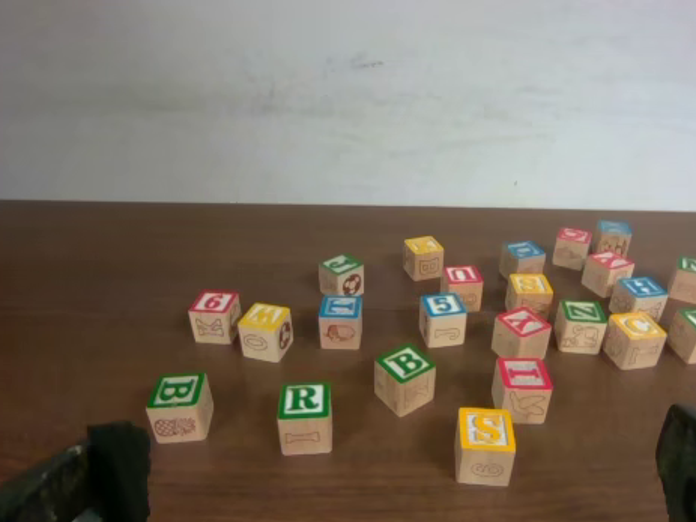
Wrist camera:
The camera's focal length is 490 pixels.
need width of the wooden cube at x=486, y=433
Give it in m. 0.032 m
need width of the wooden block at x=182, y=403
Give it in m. 0.038 m
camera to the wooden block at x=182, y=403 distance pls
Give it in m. 0.289 m
